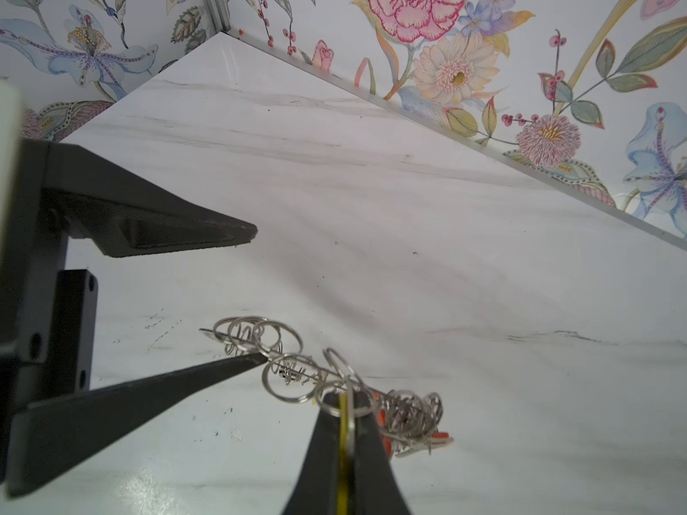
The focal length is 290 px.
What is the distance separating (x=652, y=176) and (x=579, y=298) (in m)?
0.237

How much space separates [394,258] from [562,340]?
0.769 ft

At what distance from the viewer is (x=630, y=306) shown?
0.398m

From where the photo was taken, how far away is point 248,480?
30.2cm

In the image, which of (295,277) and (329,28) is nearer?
(295,277)

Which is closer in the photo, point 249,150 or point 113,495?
point 113,495

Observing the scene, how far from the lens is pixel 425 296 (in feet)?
1.284

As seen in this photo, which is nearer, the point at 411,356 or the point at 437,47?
the point at 411,356

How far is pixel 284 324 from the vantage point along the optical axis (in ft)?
1.190

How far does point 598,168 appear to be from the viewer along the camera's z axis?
0.474m

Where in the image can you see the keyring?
[293, 363]

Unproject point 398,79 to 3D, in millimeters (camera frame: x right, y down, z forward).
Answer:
(105, -323, 542)

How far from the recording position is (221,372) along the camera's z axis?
119 mm

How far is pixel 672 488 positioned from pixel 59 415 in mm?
521

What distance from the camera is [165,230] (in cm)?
14.9

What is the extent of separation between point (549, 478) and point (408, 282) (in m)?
0.243

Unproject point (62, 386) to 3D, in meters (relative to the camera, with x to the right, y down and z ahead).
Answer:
(-0.115, 0.049, 0.120)

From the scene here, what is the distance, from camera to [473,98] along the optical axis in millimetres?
497
